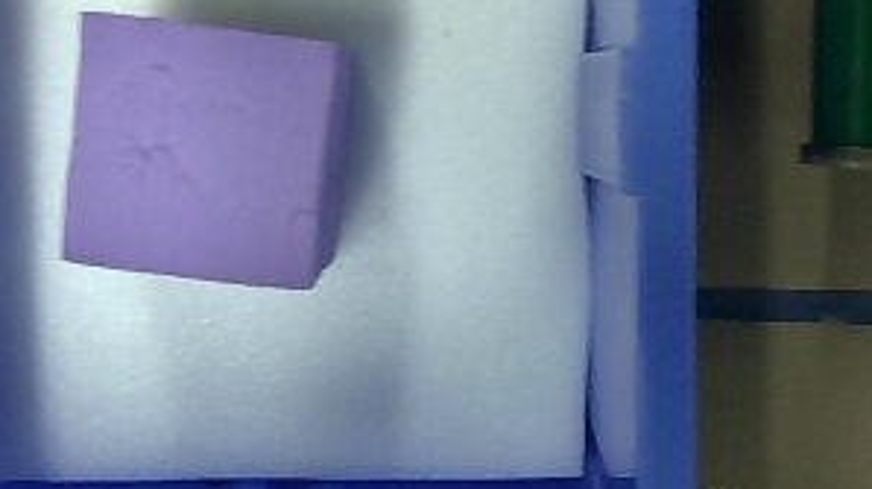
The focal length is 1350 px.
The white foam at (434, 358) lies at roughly 37.0 cm from the camera.
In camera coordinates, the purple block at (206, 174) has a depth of 31.6 cm.
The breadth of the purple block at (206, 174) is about 6.3 cm.
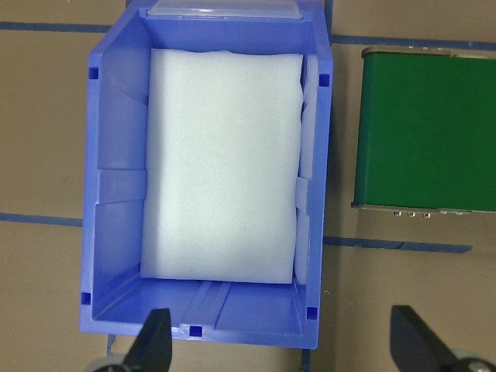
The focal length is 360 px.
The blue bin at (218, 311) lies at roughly 32.6 cm from the camera.
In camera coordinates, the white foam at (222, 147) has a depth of 38.9 cm.
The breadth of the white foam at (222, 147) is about 16.4 cm.
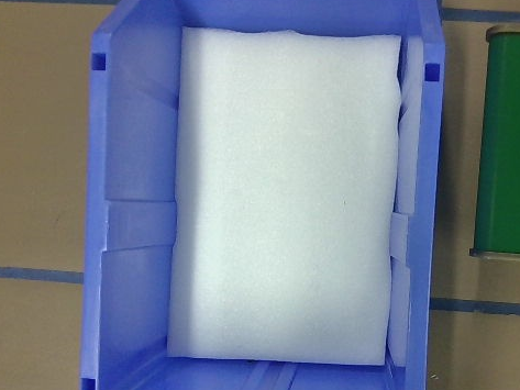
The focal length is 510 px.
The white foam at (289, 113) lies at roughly 38.2 cm from the camera.
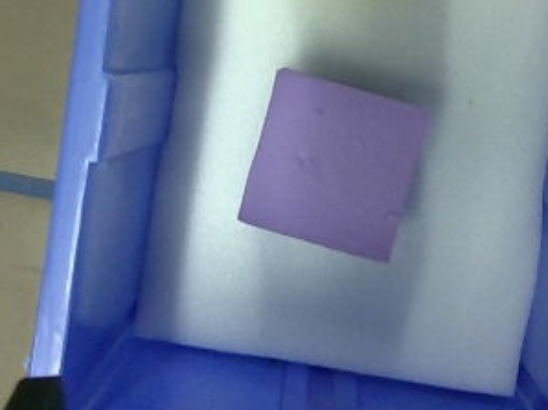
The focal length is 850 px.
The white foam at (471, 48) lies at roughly 36.4 cm from the camera.
